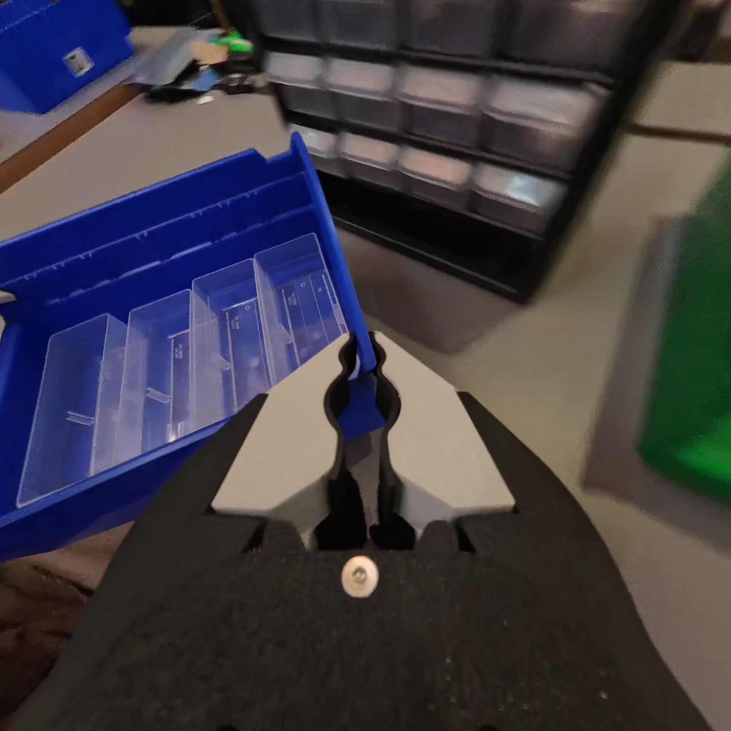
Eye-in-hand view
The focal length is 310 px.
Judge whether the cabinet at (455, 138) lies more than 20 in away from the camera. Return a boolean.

false

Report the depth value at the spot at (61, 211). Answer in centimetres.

46.1 cm

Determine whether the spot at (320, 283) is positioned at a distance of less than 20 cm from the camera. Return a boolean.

false

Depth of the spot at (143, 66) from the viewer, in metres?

0.590 m

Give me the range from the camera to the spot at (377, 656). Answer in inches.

1.6 in

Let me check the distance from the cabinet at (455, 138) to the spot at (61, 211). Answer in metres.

0.582 m

